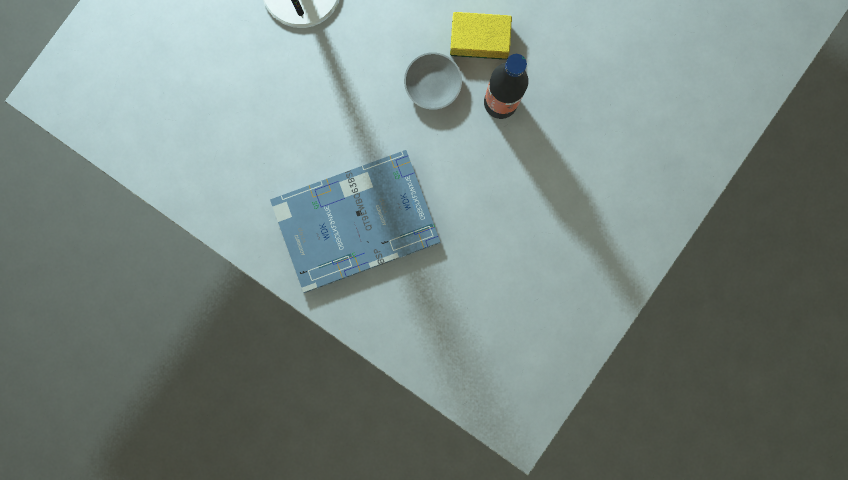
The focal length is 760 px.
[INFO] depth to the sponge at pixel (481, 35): 4.3 ft
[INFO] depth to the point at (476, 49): 4.3 ft
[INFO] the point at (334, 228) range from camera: 4.3 ft
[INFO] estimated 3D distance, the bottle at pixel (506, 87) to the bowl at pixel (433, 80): 0.7 ft
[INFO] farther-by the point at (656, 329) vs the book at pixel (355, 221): 2.4 ft
